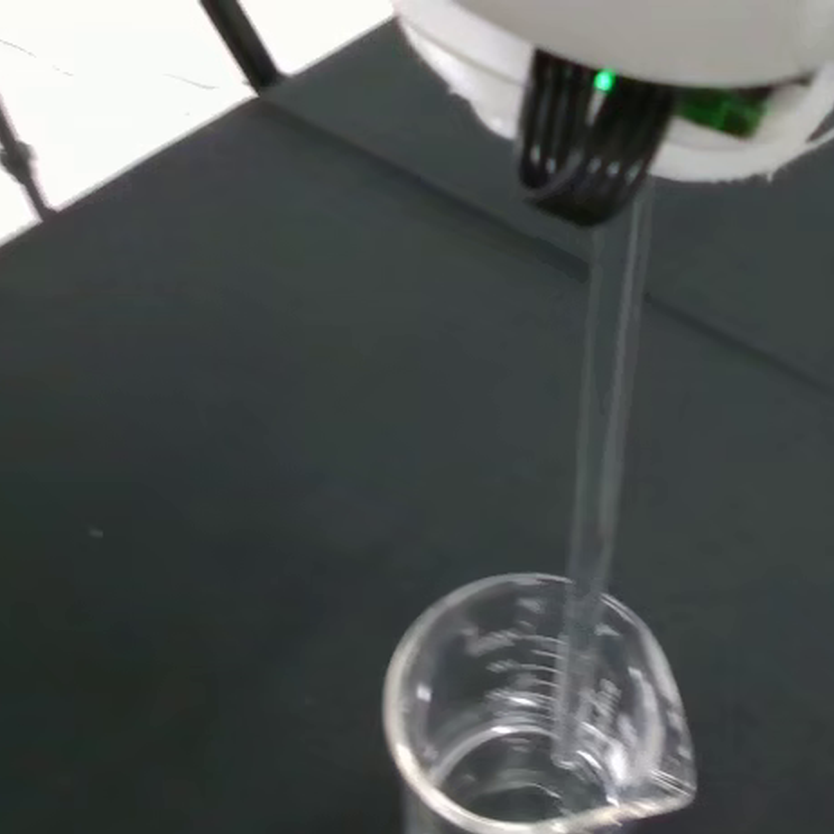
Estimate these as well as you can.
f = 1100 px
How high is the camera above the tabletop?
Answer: 33.4 cm
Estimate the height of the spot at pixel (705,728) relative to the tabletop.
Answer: 0.0 cm
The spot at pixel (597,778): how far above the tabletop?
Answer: 2.3 cm
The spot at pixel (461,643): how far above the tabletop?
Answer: 8.2 cm
